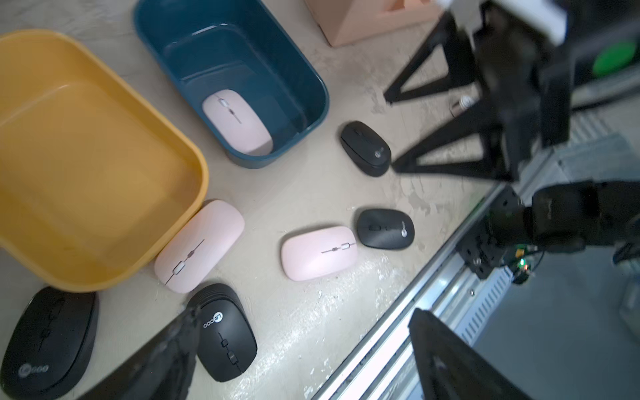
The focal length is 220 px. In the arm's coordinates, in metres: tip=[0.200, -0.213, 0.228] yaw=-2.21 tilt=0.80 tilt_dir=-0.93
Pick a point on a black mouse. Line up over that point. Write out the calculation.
Black mouse: at (365, 146)
Where the gripper would land: (264, 284)
Gap right in the picture ≈ 0.143 m
Gap up in the picture ≈ 0.191 m
Picture right, in the arm's axes = (cos(yaw), sin(yaw)) = (cos(-2.21), sin(-2.21)) = (-0.597, -0.803)
Picture up, in the arm's axes = (-sin(yaw), cos(yaw)) = (0.803, -0.597)
Move = gap right * picture right + gap up * picture up = 0.143 * (-0.597, -0.803) + 0.191 * (0.803, -0.597) = (0.068, -0.229) m
Target = tip + move = (0.200, -0.213) + (0.068, -0.229) = (0.268, -0.442) m
Distance to move = sqrt(0.068^2 + (-0.229)^2) = 0.239 m
Lined up already (within 0.02 m)? 0.239 >= 0.02, so no
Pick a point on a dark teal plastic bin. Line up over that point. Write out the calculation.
Dark teal plastic bin: at (218, 45)
Where the gripper would land: (264, 284)
Gap right in the picture ≈ -0.088 m
Gap up in the picture ≈ 0.328 m
Picture right, in the arm's axes = (cos(yaw), sin(yaw)) = (cos(-2.21), sin(-2.21)) = (-0.597, -0.803)
Picture up, in the arm's axes = (-sin(yaw), cos(yaw)) = (0.803, -0.597)
Move = gap right * picture right + gap up * picture up = -0.088 * (-0.597, -0.803) + 0.328 * (0.803, -0.597) = (0.316, -0.125) m
Target = tip + move = (0.200, -0.213) + (0.316, -0.125) = (0.516, -0.338) m
Distance to move = sqrt(0.316^2 + (-0.125)^2) = 0.340 m
Lined up already (within 0.02 m)? 0.340 >= 0.02, so no
